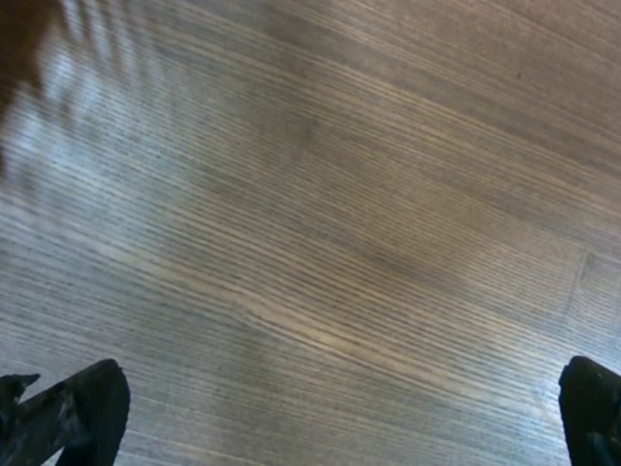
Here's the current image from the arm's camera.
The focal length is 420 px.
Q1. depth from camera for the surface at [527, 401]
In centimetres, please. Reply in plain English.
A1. The range from the camera to the surface at [527, 401] is 20.8 cm.

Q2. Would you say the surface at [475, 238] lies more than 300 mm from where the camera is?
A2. no

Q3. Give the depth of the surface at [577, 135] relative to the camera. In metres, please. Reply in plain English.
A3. Along the camera's viewing axis, the surface at [577, 135] is 0.223 m out.

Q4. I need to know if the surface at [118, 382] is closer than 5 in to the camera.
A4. yes

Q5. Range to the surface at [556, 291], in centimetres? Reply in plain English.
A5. Looking through the camera, the surface at [556, 291] is about 21.4 cm away.

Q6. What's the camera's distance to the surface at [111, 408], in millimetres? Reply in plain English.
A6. From where the picture was taken, the surface at [111, 408] is about 91 mm away.

